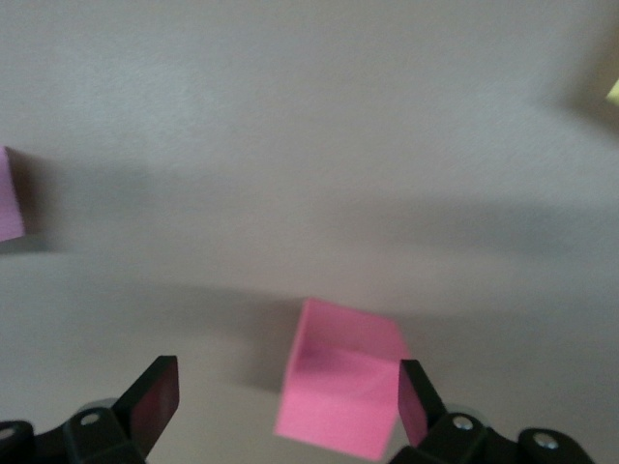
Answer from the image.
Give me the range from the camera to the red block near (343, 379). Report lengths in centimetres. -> about 19.3 centimetres
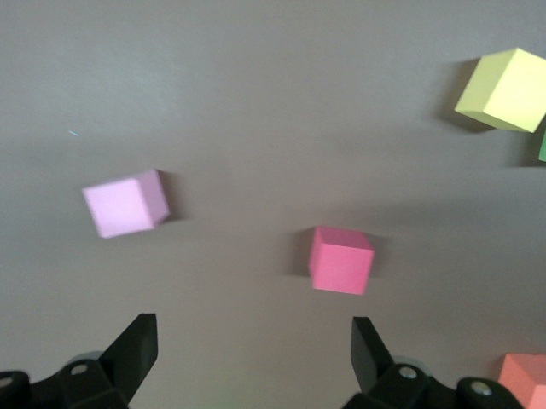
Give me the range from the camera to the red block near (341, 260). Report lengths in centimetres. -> about 38.3 centimetres
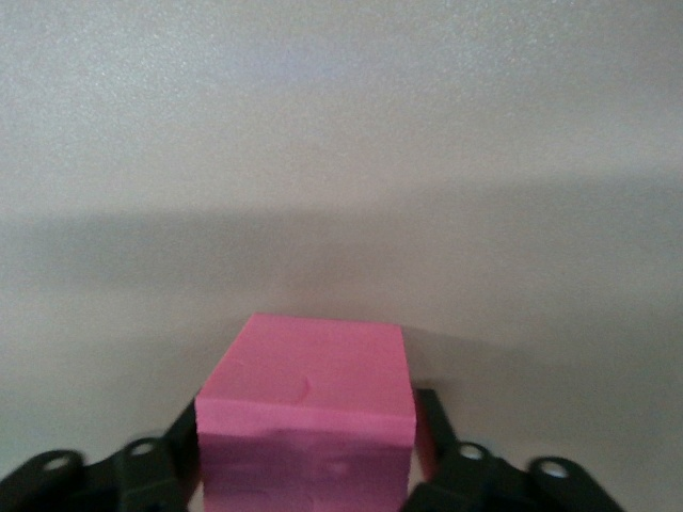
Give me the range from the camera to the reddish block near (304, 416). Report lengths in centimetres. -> about 10.8 centimetres
